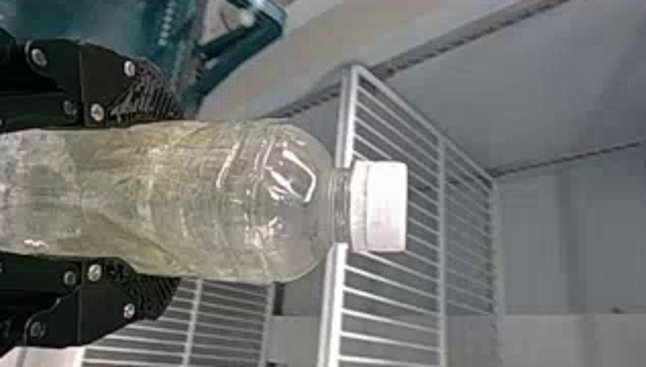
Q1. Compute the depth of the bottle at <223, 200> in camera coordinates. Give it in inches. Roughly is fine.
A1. 5 in

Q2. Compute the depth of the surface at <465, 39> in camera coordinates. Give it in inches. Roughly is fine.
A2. 15 in

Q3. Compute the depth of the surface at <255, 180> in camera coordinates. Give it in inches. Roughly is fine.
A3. 5 in

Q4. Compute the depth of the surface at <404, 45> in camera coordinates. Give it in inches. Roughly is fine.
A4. 16 in

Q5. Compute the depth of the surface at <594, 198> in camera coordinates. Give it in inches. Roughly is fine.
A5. 22 in

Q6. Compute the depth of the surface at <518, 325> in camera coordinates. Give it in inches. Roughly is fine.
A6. 22 in

